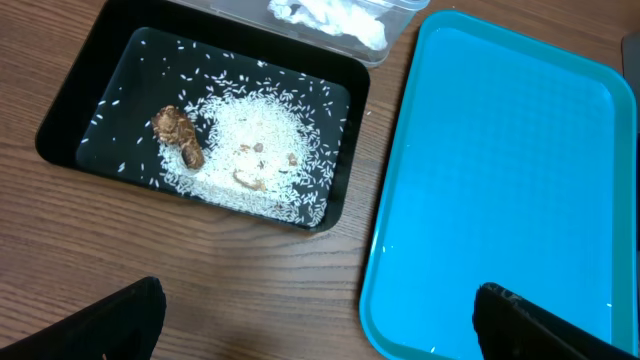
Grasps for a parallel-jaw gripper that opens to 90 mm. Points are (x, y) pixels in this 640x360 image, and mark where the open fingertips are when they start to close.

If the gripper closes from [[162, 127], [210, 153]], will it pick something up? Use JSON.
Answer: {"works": false, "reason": "finger_hits_object"}

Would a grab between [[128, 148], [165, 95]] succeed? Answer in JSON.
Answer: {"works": false, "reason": "slips"}

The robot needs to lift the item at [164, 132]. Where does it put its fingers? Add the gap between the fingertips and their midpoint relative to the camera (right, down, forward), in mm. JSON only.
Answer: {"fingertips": [[165, 158], [206, 123]], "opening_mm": 53, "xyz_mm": [-133, -40, 320]}

